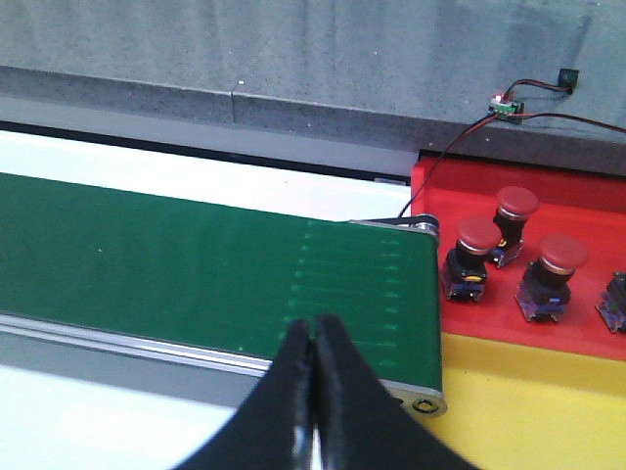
When the surface at (214, 328) and the surface at (226, 225) are compared by distance to the camera, the closer is the surface at (214, 328).
Looking through the camera, the surface at (280, 93) is about 54.9 cm away.
The photo places the surface at (175, 387) at a depth of 37.6 cm.
The surface at (52, 75) has a depth from the camera of 56.9 cm.
